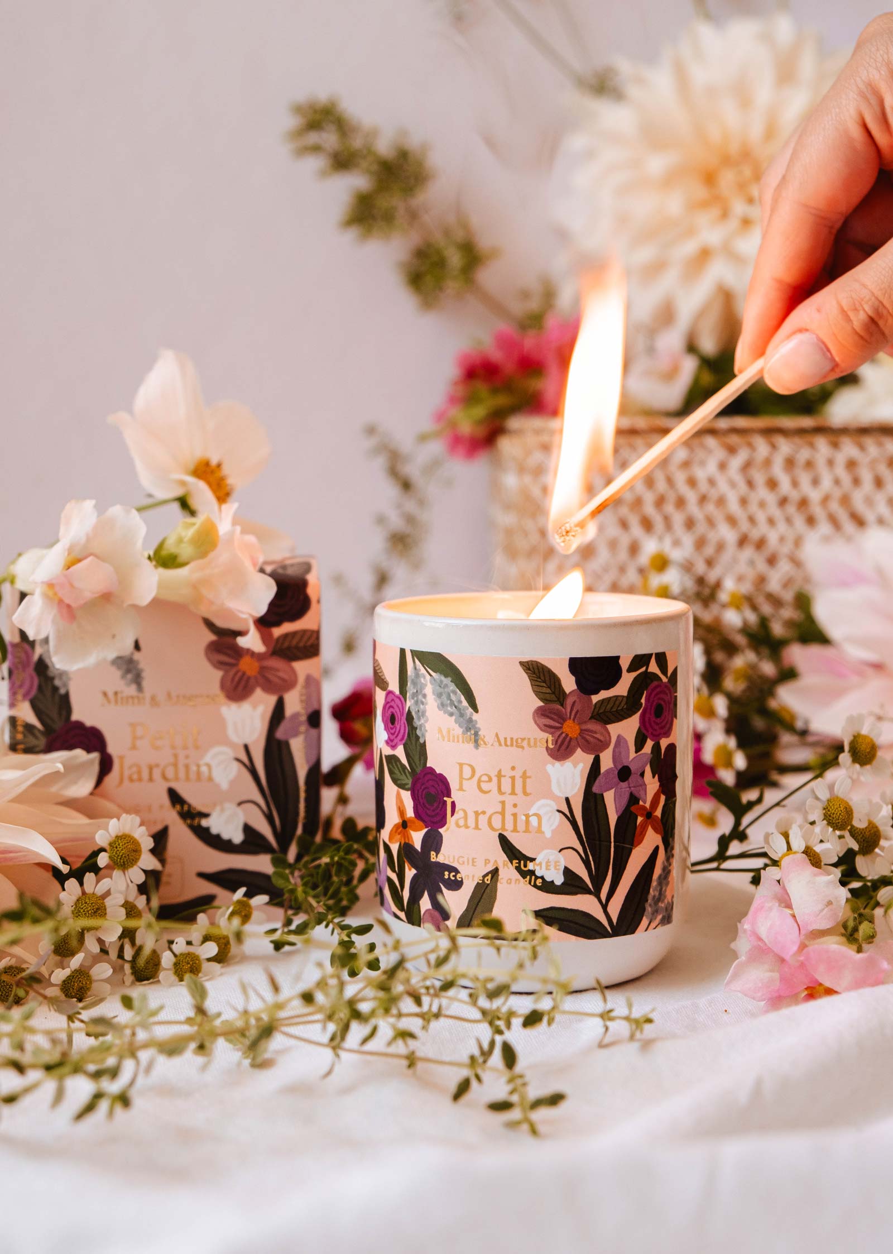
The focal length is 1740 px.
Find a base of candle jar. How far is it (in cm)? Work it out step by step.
Location: (571, 956)
Edge pixels: (395, 936), (661, 958)
Size in the image = sqrt((661 - 395)**2 + (958 - 936)**2) = 267 px
Actual size ~ 6.8 cm
Depth = focal length * actual size / size in the image = 1740 * 6.8 / 267 = 44.3 cm
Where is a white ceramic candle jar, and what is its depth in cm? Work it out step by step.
Location: (537, 773)
Edge pixels: (484, 596), (605, 983)
Size in the image = sqrt((605 - 484)**2 + (983 - 596)**2) = 405 px
Actual size ~ 10.2 cm
Depth = focal length * actual size / size in the image = 1740 * 10.2 / 405 = 43.8 cm
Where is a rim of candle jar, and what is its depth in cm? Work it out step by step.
Location: (527, 632)
Edge pixels: (374, 622), (690, 625)
Size in the image = sqrt((690 - 374)**2 + (625 - 622)**2) = 316 px
Actual size ~ 8.0 cm
Depth = focal length * actual size / size in the image = 1740 * 8.0 / 316 = 44.1 cm
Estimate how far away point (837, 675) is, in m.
0.595
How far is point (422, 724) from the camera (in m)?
0.446
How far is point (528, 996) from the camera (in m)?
0.442
